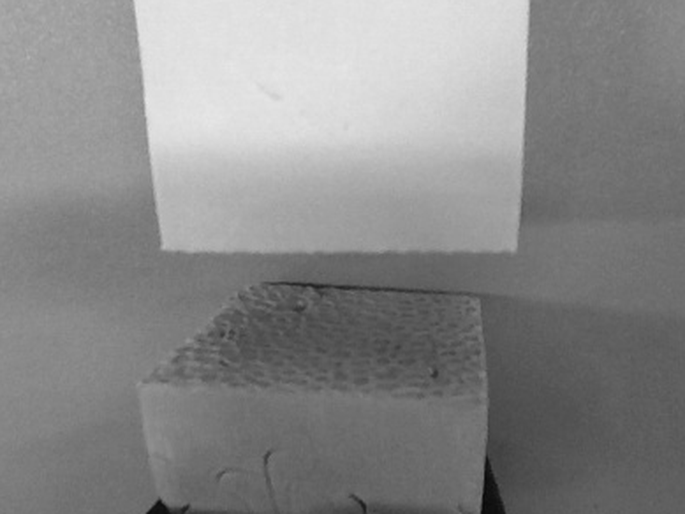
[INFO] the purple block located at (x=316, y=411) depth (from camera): 11.1 cm.
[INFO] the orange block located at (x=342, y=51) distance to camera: 10.1 cm.
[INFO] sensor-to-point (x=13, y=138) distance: 17.8 cm.
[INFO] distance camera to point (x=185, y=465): 11.8 cm.
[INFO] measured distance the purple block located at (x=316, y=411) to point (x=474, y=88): 5.6 cm.
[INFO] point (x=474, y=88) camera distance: 10.0 cm.
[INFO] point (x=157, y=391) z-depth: 11.4 cm.
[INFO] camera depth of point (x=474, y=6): 9.6 cm.
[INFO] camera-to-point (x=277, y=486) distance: 11.6 cm.
